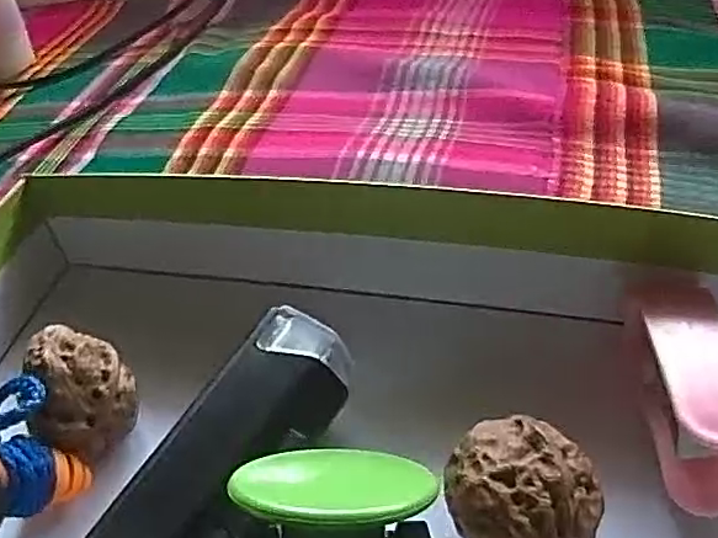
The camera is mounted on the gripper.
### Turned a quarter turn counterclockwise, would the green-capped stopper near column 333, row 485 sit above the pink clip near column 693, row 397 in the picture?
no

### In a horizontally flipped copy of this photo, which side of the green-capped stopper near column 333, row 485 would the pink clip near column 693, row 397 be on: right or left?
left

